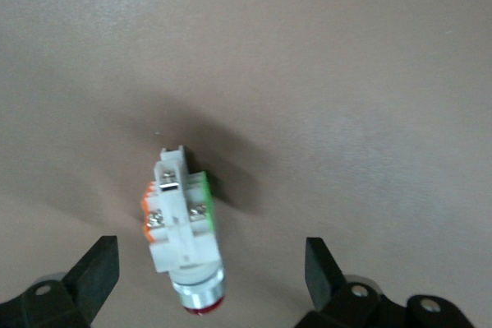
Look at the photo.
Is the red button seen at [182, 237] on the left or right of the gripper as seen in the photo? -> Left
